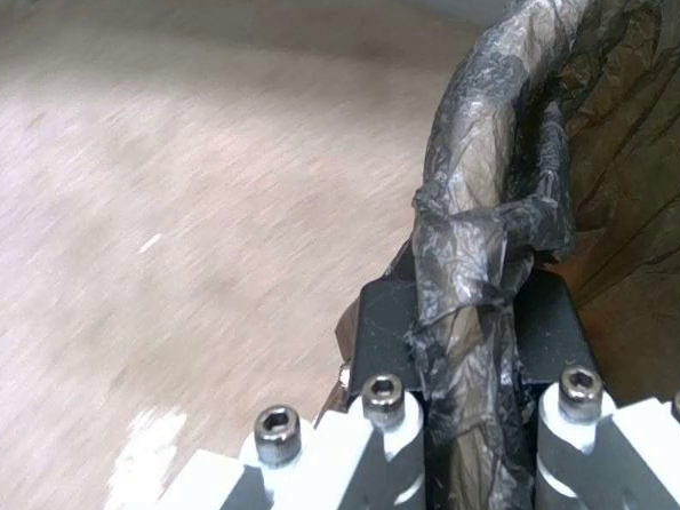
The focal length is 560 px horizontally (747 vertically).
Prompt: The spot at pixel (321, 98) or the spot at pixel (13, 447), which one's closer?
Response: spot at pixel (13, 447)

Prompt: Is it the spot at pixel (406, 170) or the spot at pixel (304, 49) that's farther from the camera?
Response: spot at pixel (304, 49)

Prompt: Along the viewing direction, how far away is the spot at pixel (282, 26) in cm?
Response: 73.9

